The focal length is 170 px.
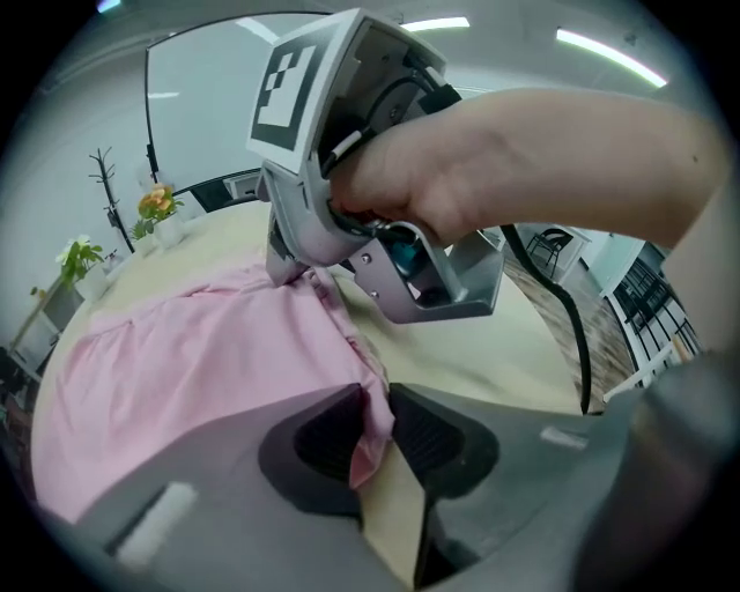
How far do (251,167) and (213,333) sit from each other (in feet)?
3.40

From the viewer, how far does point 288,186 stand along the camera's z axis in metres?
0.08

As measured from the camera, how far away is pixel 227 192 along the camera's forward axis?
1.02m

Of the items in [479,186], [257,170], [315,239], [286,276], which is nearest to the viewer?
[479,186]

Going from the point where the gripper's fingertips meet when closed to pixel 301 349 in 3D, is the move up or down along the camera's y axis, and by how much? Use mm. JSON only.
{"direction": "up", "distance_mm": 20}

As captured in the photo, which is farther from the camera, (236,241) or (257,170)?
(257,170)

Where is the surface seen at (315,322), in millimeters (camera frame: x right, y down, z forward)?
(-40, 16, 119)

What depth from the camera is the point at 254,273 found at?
15.5cm

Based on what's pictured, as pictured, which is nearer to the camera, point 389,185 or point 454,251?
point 389,185

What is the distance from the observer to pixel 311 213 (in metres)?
0.07

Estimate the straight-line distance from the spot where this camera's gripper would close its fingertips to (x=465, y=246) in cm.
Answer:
10.7

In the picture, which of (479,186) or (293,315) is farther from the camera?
(293,315)

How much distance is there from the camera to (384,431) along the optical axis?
75 millimetres

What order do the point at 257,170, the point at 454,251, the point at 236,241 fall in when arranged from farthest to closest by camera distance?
the point at 257,170
the point at 236,241
the point at 454,251

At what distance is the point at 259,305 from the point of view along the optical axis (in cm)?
12.5

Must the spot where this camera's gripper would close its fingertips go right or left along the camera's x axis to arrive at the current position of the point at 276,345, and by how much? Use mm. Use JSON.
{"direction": "left", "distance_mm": 72}

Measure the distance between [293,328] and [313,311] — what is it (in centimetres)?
1.9

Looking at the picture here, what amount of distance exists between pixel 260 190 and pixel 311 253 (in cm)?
5.9

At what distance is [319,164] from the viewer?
6.9 centimetres

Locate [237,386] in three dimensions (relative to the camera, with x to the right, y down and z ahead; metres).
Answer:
(-0.085, 0.056, 0.088)

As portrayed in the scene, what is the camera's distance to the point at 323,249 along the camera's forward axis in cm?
9.2

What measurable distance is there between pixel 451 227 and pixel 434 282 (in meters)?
0.03

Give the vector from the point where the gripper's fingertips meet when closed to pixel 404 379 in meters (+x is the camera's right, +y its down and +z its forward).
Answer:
(0.015, 0.005, 0.009)

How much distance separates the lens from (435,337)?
148 mm

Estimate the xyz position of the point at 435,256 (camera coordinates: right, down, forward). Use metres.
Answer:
(0.034, -0.024, 0.090)

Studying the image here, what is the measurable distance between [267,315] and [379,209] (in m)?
0.11
